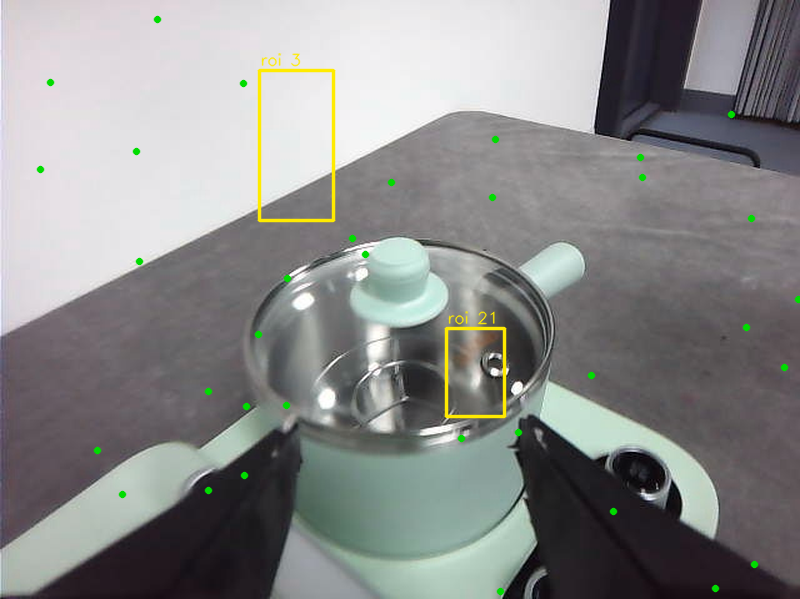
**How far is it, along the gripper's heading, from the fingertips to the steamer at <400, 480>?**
The steamer at <400, 480> is 0.099 m ahead.

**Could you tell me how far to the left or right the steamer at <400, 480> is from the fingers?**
From here, 0.005 m to the left.

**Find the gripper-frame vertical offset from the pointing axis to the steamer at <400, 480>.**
Roughly 0.089 m down.

